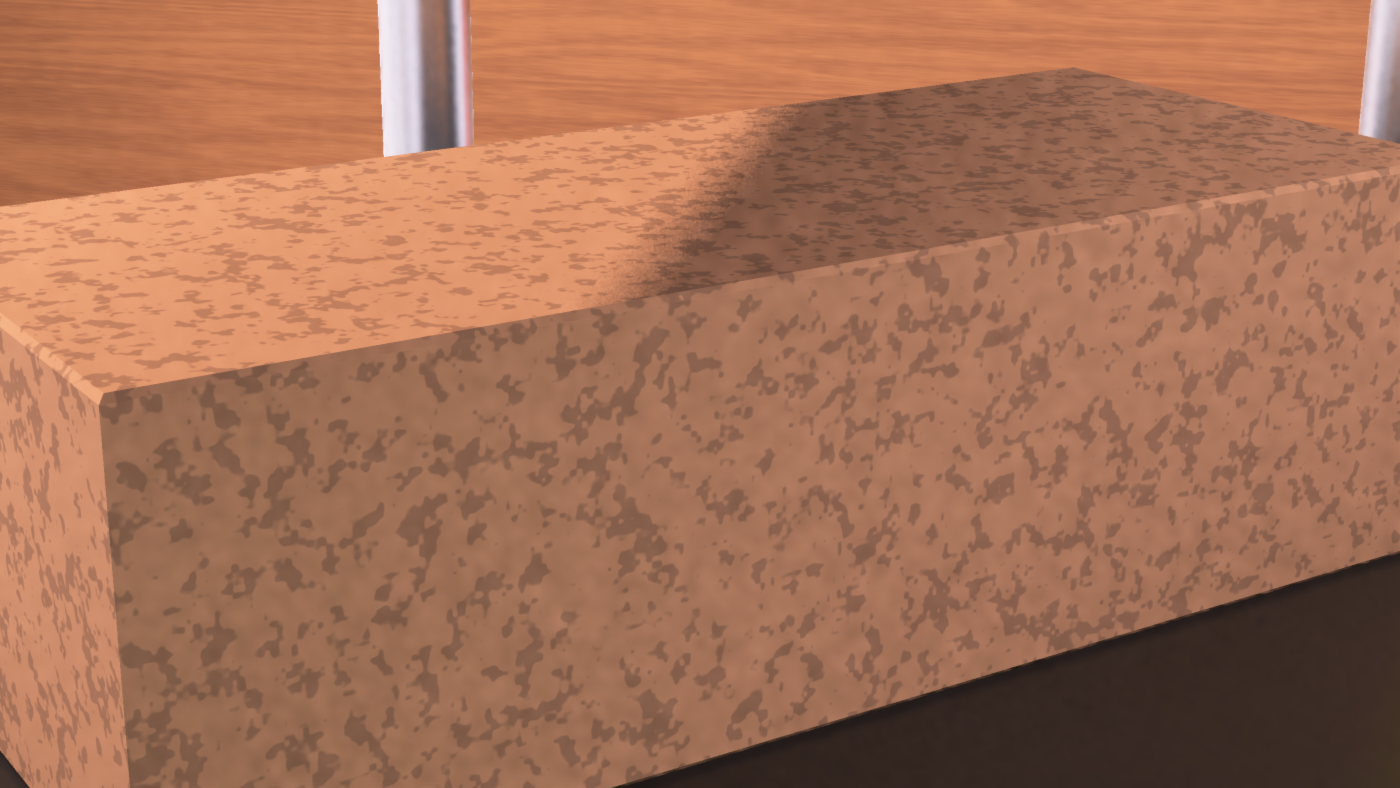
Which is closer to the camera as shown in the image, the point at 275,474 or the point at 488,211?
the point at 275,474

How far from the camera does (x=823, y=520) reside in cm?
26.3

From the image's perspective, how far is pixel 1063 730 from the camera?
272mm

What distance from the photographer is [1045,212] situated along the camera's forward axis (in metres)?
0.278

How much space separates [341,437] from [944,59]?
317.0 centimetres

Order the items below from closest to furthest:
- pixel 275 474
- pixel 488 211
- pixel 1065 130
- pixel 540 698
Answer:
pixel 275 474, pixel 540 698, pixel 488 211, pixel 1065 130

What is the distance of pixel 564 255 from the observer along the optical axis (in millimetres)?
258

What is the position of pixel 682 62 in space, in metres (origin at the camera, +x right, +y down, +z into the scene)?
(-0.026, -0.489, 3.455)

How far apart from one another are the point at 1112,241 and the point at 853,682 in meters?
0.060

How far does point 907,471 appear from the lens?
0.268m

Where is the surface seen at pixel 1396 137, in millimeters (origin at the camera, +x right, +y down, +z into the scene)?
(147, -54, 494)

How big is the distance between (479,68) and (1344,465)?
3.309 metres

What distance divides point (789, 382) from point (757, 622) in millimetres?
28

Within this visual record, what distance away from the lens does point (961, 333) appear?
267 mm

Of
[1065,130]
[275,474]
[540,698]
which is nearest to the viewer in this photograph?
[275,474]

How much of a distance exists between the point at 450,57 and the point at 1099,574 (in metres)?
0.282

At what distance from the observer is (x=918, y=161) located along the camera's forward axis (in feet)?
0.995

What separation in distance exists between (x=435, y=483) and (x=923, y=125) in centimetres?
11.7

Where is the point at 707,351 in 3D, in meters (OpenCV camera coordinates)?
(0.001, -0.004, 0.248)

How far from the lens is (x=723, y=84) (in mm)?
3446

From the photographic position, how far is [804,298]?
0.253 m

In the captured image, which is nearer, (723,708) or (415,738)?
(415,738)

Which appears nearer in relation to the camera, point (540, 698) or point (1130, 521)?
point (540, 698)
